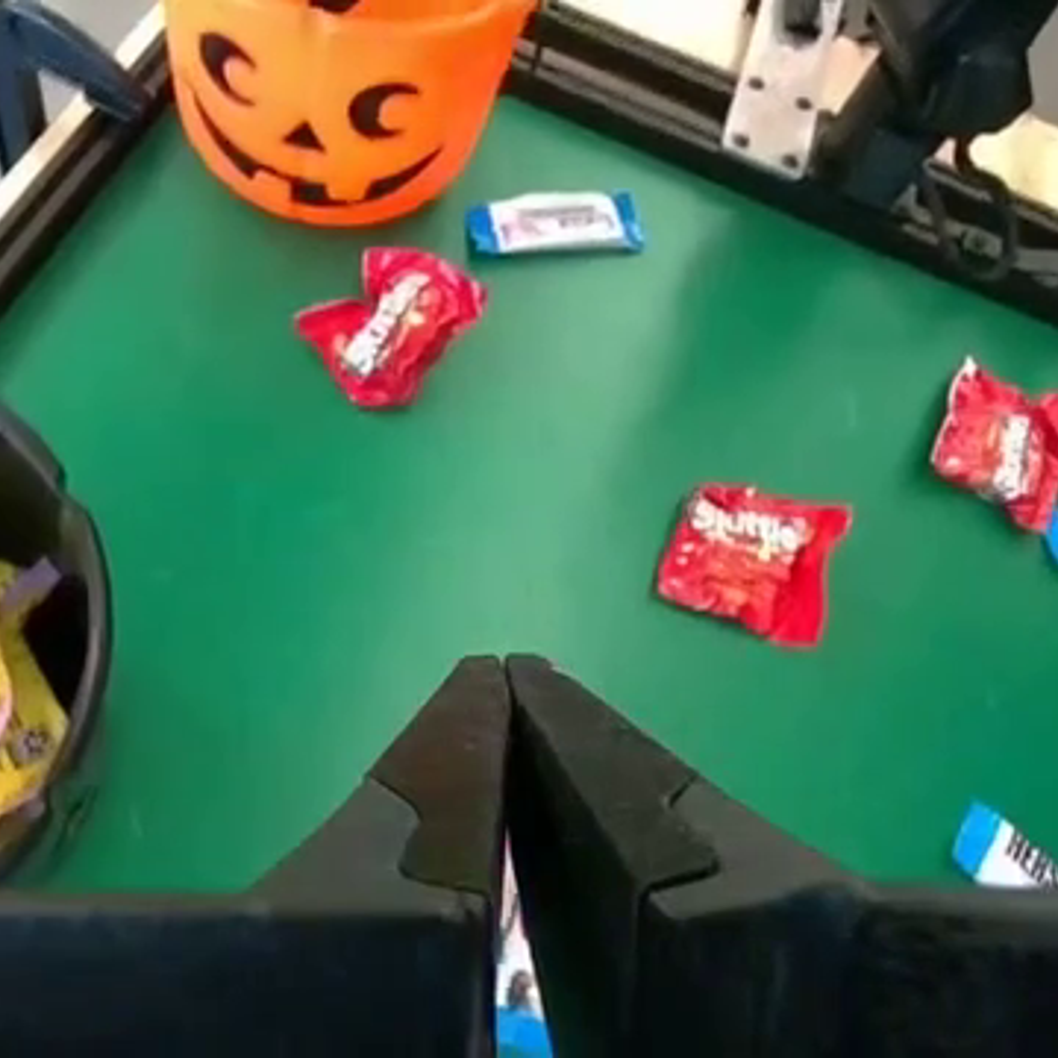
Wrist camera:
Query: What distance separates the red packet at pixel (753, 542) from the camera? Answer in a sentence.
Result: In this image, the depth of the red packet at pixel (753, 542) is roughly 0.426 m.
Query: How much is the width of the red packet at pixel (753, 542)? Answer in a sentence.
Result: A grasp on the red packet at pixel (753, 542) requires a jaw opening of about 0.069 m.
